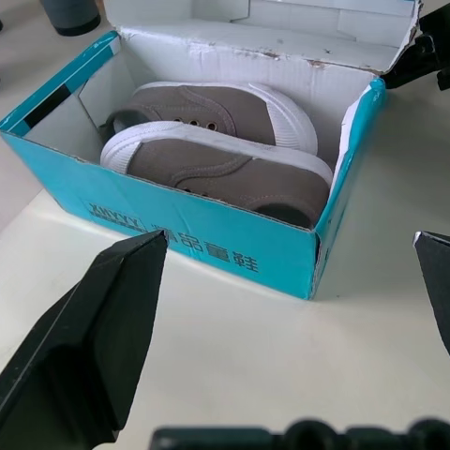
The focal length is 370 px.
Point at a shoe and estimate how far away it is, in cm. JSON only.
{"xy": [247, 112], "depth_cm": 26.8}
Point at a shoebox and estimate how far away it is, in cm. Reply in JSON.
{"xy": [322, 52], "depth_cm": 27.6}
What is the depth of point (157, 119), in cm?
27.4
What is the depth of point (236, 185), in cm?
24.1
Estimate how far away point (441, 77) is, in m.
0.294
